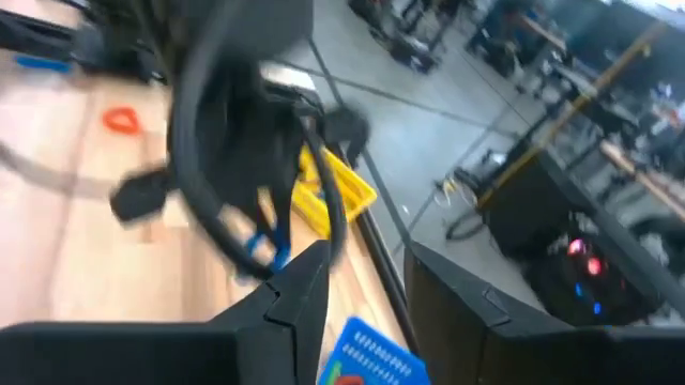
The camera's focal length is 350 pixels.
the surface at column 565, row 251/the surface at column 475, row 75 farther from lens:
The surface at column 475, row 75
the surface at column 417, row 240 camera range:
2.01 m
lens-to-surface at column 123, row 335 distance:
0.03 m
